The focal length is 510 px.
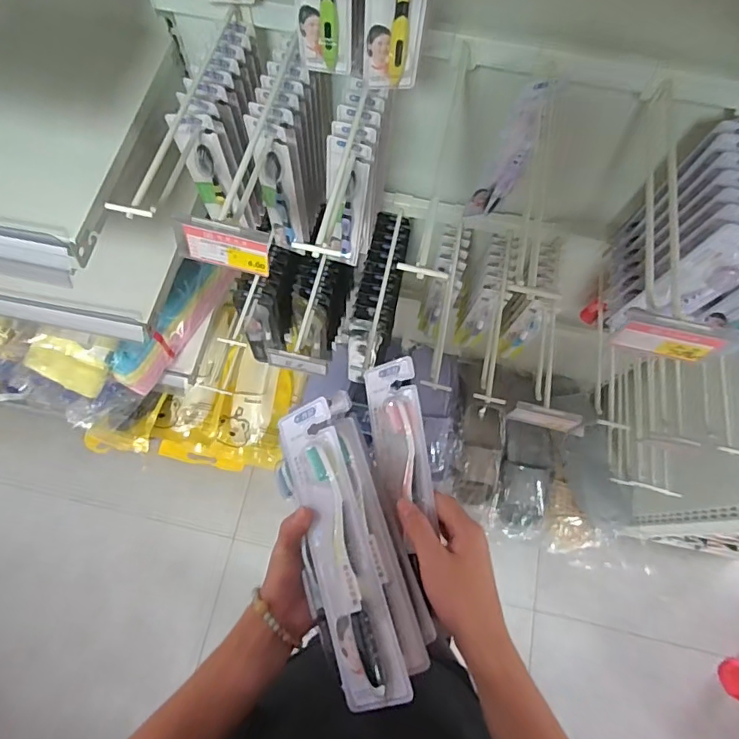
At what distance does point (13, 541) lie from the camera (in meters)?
1.356

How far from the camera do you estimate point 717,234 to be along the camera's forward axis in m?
0.477

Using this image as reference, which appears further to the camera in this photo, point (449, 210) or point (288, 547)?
point (449, 210)

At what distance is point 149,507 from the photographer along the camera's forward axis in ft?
4.595

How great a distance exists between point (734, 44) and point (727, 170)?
0.434 feet

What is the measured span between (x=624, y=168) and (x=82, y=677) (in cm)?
165.4

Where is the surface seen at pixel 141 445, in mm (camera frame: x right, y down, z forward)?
(-524, 173, 1146)

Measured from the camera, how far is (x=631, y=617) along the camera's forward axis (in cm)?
134.3

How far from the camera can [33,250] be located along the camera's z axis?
72.5 centimetres

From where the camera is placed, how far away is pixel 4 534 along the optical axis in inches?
53.38

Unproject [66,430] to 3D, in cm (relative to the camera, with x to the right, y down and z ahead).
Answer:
(-83.5, 16.6, 136.3)

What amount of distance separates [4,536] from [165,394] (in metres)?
0.644

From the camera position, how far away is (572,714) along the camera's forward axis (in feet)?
4.243

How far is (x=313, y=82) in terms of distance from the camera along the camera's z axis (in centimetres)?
52.2

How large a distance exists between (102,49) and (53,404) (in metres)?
1.056

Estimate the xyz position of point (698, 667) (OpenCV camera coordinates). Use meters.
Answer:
(0.841, 0.764, 1.368)

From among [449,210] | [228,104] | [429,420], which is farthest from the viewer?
[429,420]

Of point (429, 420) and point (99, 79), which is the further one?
point (429, 420)

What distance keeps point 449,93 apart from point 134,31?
0.389 m

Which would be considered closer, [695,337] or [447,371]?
[695,337]

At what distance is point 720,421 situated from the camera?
0.682 metres

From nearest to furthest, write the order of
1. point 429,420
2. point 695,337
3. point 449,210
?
point 695,337 → point 449,210 → point 429,420

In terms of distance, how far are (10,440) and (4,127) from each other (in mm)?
1075
